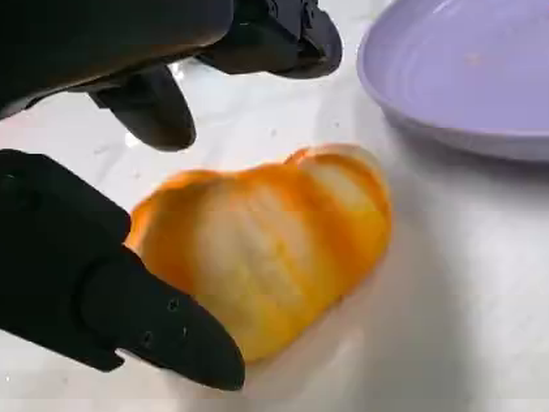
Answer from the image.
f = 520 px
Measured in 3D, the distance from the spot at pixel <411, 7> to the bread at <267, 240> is 0.17 m.
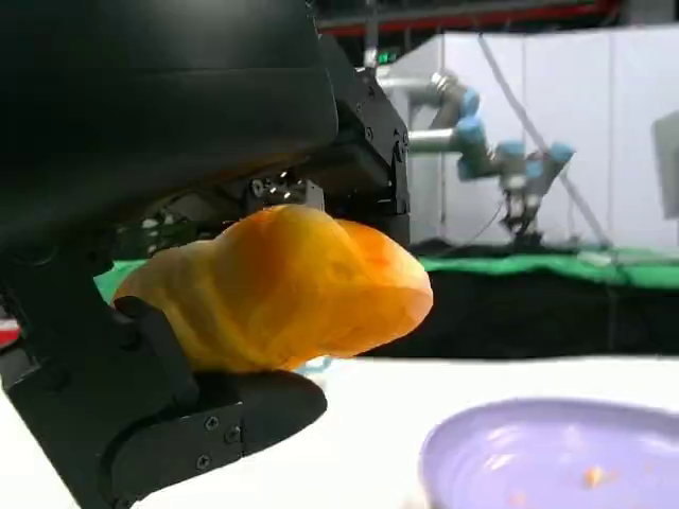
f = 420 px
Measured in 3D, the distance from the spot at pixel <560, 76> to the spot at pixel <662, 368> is 1.85 m.
